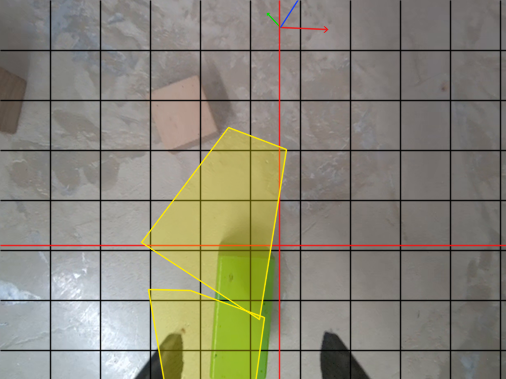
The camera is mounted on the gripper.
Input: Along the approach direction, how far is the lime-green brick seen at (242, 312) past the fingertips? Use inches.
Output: Depth-wise, along the approach, the lime-green brick seen at (242, 312) lies in front of the fingers by 1.6 in.
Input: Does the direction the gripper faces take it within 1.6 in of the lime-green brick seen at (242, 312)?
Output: Yes
